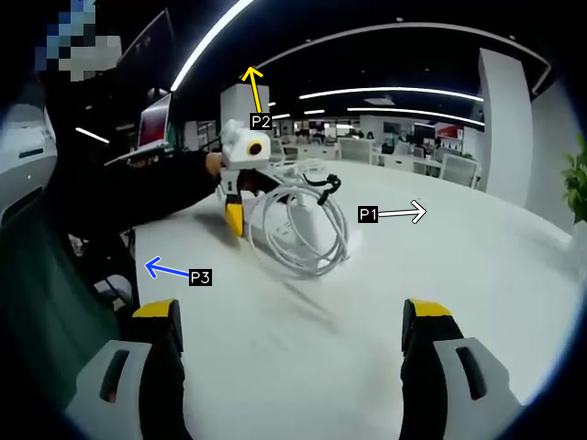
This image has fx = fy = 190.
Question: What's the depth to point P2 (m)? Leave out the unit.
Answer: 3.30

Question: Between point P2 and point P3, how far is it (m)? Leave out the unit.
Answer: 4.70

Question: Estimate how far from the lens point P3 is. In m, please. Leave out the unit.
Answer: 0.18

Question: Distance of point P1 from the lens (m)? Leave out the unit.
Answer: 0.39

